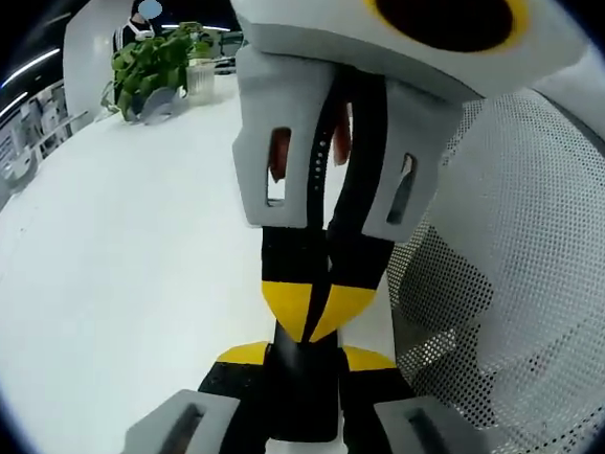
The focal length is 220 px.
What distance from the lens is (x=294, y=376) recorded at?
9.5cm

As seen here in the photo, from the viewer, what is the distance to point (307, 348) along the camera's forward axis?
10.9 cm

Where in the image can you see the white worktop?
(118,280)

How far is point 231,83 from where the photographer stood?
2.684ft

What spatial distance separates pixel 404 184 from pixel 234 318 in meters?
0.130

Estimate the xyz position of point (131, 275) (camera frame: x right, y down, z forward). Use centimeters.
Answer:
(-14.7, 4.0, 14.4)

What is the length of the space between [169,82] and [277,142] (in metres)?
0.611

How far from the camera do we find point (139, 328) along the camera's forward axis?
116mm

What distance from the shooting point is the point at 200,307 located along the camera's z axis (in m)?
0.138

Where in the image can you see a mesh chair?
(525, 280)

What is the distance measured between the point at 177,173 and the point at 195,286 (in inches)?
7.00

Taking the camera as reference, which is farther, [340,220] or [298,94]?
[340,220]

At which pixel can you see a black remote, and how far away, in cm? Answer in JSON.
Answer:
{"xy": [304, 396], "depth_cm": 8.6}

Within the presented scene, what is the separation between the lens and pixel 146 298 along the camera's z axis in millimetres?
134

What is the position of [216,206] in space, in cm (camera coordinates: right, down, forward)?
(-8.8, -2.1, 21.2)

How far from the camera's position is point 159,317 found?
4.96 inches

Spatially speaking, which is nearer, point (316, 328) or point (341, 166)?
point (316, 328)

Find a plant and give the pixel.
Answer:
[156, 66]

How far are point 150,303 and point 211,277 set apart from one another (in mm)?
56

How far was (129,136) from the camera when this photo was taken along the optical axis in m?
0.364

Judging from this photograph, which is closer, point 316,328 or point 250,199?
point 250,199
